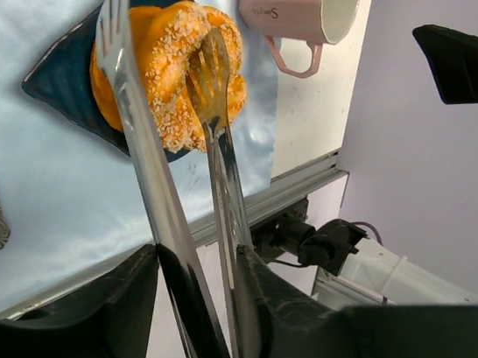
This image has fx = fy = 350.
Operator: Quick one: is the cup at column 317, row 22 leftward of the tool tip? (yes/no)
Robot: No.
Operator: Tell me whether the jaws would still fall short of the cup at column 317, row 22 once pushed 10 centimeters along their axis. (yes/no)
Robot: Yes.
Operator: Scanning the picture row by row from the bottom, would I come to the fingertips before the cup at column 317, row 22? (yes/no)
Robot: Yes.
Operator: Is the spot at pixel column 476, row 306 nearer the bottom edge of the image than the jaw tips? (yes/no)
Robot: Yes.
